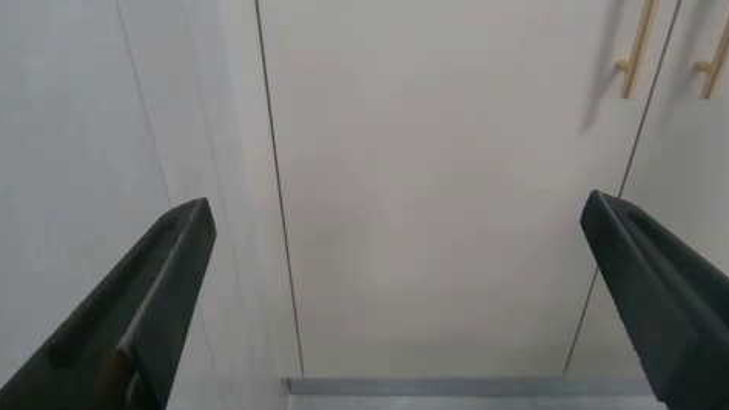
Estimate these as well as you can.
Between the point at (20, 42) and the point at (728, 34), the greater distance from the camera belongs to the point at (728, 34).
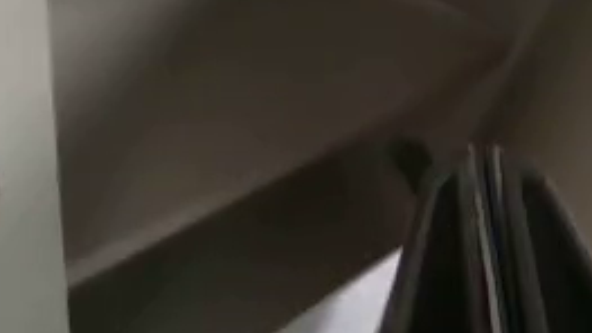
Between the point at (55, 205) and the point at (147, 149), the greater distance from the camera belongs to the point at (147, 149).
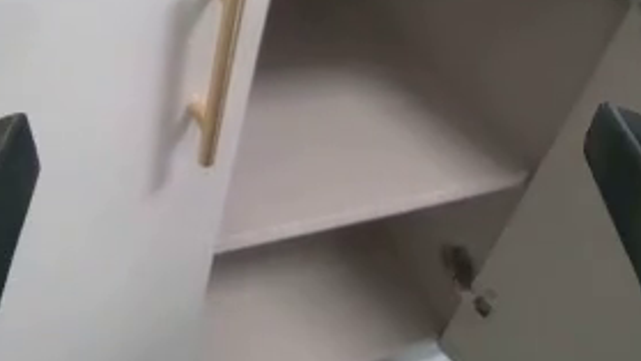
Between the point at (83, 116) and the point at (421, 134), the greater distance from the camera belongs to the point at (421, 134).
